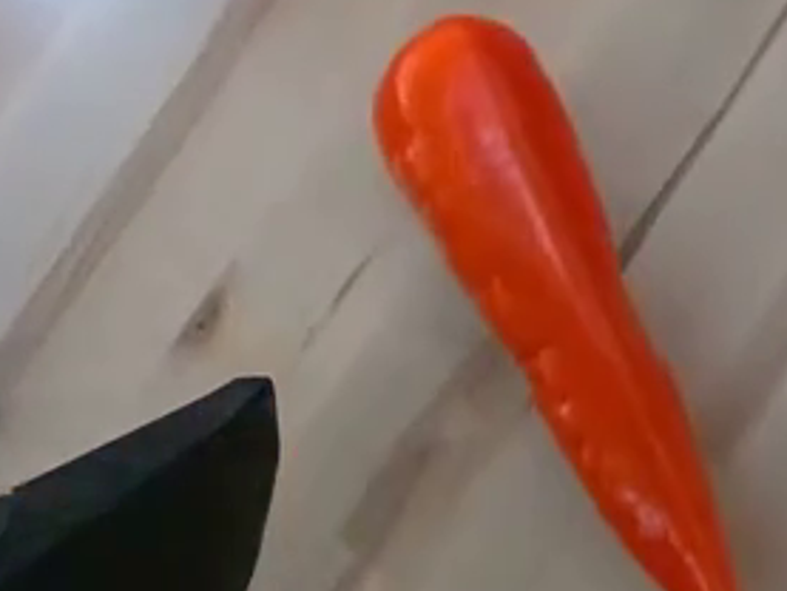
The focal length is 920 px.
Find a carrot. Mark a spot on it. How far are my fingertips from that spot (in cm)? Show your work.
Where the fingertips would meet: at (618, 416), depth ≈ 11.0 cm
Carrot: at (473, 123), depth ≈ 19.0 cm
Ahead = object depth - fingertip depth = 19.0 - 11.0 = 8.0 cm
Right of the fingertips ≈ -2.3 cm
Down from the fingertips ≈ -4.6 cm
Total distance = sqrt(ahead^2 + right^2 + down^2) = sqrt(8.0^2 + (-2.3)^2 + (-4.6)^2) = 9.5 cm
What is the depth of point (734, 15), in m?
0.22
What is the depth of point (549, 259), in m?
0.19
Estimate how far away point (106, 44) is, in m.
0.26
